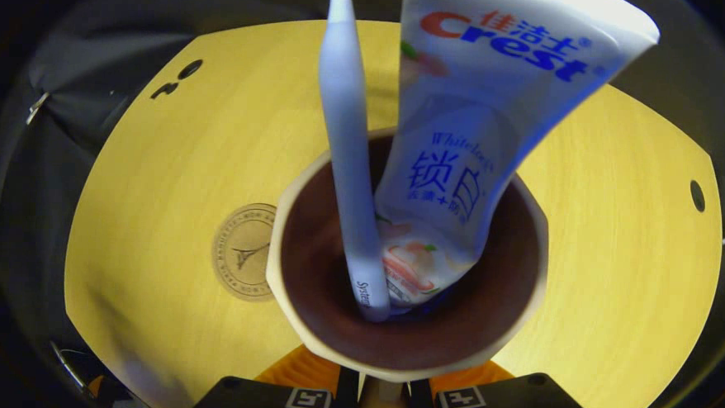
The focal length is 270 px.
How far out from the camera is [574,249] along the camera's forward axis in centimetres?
18.5

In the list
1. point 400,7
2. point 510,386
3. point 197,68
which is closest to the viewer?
point 510,386

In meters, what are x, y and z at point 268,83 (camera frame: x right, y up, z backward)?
(-0.122, 0.174, -0.294)

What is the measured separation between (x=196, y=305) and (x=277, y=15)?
0.493m

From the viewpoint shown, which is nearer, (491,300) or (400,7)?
(491,300)

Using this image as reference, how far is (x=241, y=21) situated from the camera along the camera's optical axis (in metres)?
0.349

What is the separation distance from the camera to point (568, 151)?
215mm

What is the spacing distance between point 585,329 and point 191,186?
44.4cm

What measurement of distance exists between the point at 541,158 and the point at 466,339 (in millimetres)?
228

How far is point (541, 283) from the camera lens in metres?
0.060

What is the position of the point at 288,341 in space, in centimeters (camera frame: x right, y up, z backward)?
(-6.4, -13.1, -19.2)

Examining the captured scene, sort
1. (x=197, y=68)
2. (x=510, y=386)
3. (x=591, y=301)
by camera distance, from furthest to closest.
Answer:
(x=197, y=68), (x=591, y=301), (x=510, y=386)

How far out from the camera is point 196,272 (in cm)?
22.2

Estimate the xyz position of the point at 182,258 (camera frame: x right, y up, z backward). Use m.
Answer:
(-0.192, -0.064, -0.230)

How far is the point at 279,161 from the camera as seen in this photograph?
25.0cm

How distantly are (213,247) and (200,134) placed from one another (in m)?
0.167

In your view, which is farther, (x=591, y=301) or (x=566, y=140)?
(x=566, y=140)

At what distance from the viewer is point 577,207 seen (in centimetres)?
19.6

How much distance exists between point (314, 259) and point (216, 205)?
204 millimetres

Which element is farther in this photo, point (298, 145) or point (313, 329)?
point (298, 145)

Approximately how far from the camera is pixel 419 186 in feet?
0.231

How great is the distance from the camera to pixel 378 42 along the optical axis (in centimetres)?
29.5

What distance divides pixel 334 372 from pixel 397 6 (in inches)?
16.45
